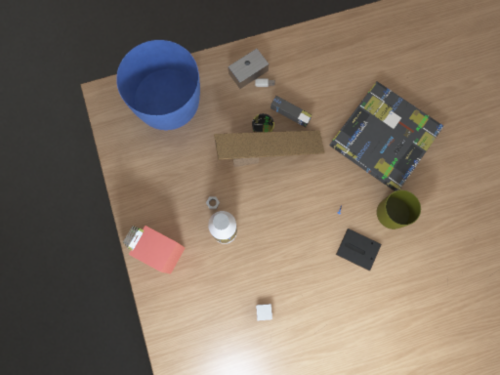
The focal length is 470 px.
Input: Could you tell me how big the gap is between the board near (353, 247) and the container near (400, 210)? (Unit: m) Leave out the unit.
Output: 0.039
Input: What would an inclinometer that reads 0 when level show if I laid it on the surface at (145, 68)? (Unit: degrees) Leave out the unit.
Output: 83
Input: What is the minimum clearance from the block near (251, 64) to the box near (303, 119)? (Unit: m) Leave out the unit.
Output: 0.069
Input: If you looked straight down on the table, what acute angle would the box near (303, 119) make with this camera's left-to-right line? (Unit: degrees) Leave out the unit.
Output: 30
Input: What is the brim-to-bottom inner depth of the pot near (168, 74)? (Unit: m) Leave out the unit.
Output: 0.110
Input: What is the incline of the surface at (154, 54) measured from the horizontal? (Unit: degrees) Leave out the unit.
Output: 85
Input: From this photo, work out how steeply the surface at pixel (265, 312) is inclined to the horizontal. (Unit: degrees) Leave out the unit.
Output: 0
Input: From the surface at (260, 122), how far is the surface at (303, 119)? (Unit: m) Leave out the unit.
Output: 0.098
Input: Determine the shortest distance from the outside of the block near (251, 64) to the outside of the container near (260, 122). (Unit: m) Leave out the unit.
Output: 0.084
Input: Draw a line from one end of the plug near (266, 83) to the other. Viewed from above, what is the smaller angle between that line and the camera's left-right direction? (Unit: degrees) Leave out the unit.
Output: 0
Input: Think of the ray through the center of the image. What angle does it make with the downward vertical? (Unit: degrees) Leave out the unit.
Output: 12
